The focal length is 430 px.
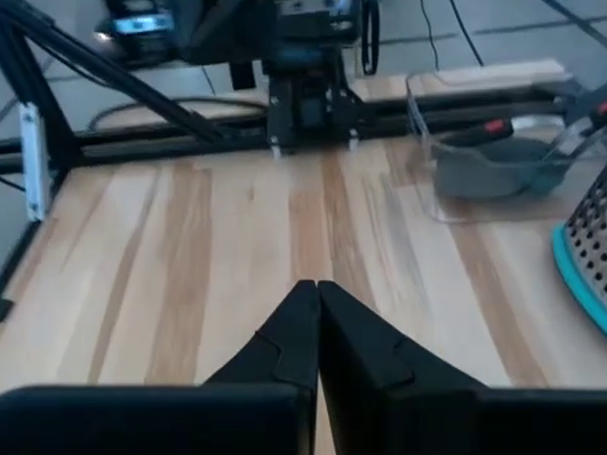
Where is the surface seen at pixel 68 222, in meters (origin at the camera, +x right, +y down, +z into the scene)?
(-0.302, -0.007, 0.537)

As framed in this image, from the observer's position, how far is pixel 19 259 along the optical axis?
0.49m

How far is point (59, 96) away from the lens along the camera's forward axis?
0.58m

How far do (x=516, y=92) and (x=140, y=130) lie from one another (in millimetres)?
557

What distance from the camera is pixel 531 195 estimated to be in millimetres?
506

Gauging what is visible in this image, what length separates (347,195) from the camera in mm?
535

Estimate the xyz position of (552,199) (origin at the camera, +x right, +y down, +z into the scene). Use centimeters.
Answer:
(28.0, -3.2, 50.3)

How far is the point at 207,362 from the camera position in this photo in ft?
1.27

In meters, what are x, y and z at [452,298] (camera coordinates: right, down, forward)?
(0.141, 0.067, 0.421)

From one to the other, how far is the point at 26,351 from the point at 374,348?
450 millimetres

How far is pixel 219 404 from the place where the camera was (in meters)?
0.03

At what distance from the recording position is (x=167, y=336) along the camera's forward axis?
0.41 metres

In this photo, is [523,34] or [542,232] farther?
[523,34]

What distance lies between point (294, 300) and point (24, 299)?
474 mm

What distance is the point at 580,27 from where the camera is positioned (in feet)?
9.31

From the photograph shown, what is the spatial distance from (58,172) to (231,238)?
0.31 meters

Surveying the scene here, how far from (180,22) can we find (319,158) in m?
0.34

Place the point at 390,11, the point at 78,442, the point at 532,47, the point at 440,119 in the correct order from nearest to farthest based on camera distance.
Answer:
1. the point at 78,442
2. the point at 440,119
3. the point at 532,47
4. the point at 390,11

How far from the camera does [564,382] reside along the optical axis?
14.09 inches

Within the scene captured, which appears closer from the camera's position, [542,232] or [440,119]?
[542,232]

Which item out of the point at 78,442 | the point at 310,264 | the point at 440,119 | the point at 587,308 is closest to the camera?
the point at 78,442

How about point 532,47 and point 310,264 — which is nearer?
point 310,264

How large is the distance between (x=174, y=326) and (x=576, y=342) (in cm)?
36.1
